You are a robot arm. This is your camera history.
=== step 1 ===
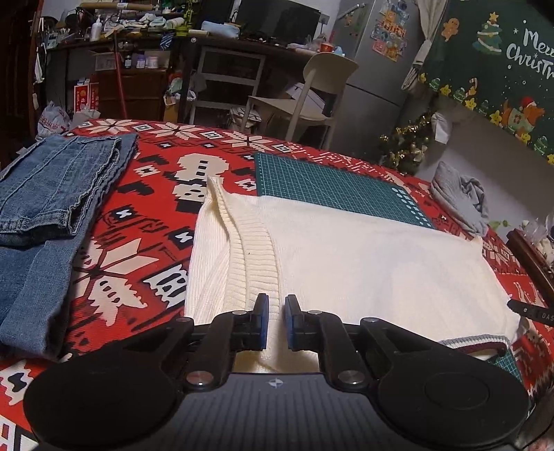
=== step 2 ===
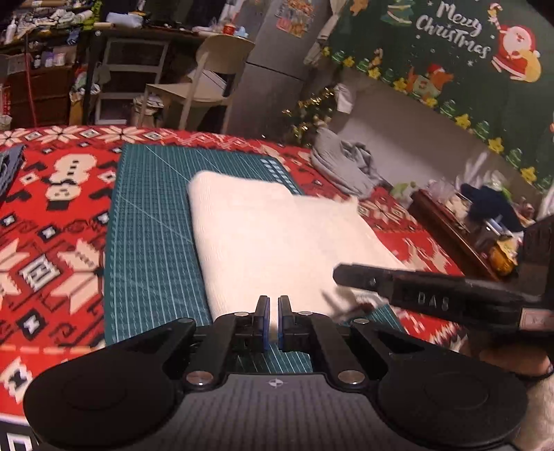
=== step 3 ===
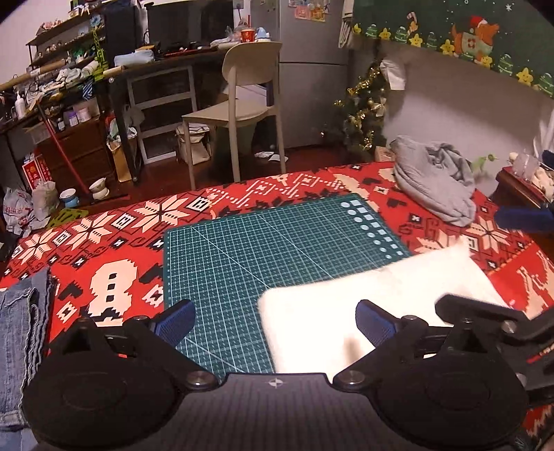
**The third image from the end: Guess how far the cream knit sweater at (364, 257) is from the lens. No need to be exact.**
Measured from the camera, the cream knit sweater at (364, 257) is 9 inches away.

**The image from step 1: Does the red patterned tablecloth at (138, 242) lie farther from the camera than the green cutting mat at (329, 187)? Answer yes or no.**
no

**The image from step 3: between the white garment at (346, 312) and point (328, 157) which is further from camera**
Of the pair the white garment at (346, 312) and point (328, 157), the one farther out is point (328, 157).

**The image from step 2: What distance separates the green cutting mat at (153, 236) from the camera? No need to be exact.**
The camera sees the green cutting mat at (153, 236) at a depth of 9 inches.

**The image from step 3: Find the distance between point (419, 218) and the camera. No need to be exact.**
Point (419, 218) sits 14 inches from the camera.

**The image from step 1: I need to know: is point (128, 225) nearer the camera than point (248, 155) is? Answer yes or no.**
yes

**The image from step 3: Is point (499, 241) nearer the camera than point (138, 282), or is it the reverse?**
Of point (499, 241) and point (138, 282), the camera is closer to point (138, 282).

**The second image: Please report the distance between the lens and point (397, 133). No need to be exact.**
From the lens, point (397, 133) is about 48 inches away.

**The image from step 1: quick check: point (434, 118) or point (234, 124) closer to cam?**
For point (434, 118) versus point (234, 124), closer to the camera is point (434, 118).

